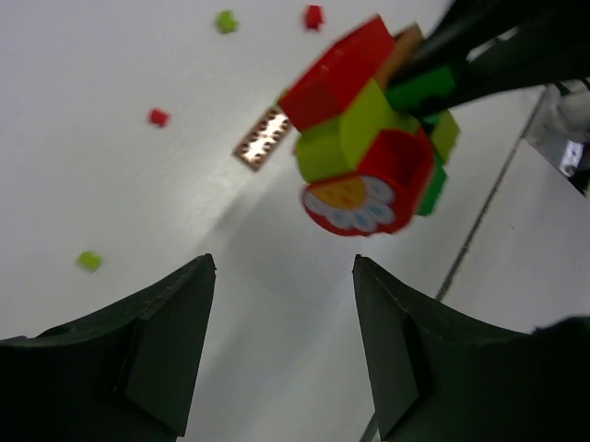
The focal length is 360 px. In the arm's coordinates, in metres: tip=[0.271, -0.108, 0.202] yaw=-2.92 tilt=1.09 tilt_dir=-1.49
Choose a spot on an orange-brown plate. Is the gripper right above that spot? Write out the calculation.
Orange-brown plate: pixel (263, 138)
Where the gripper would land: (234, 282)
Offset right in the picture: about 0.023 m
Offset up in the picture: about 0.144 m
Picture right, in the arm's axes = (cos(yaw), sin(yaw)) = (cos(-2.92), sin(-2.92)) = (-0.976, -0.220)
Picture up, in the arm's axes = (-sin(yaw), cos(yaw)) = (0.220, -0.976)
Move = offset right * picture right + offset up * picture up = 0.023 * (-0.976, -0.220) + 0.144 * (0.220, -0.976) = (0.009, -0.146) m
New position = tip + move = (0.271, -0.108) + (0.009, -0.146) = (0.280, -0.254) m
Length of the move = sqrt(0.009^2 + (-0.146)^2) = 0.146 m
Lined up (within 0.02 m)? 0.146 >= 0.02, so no
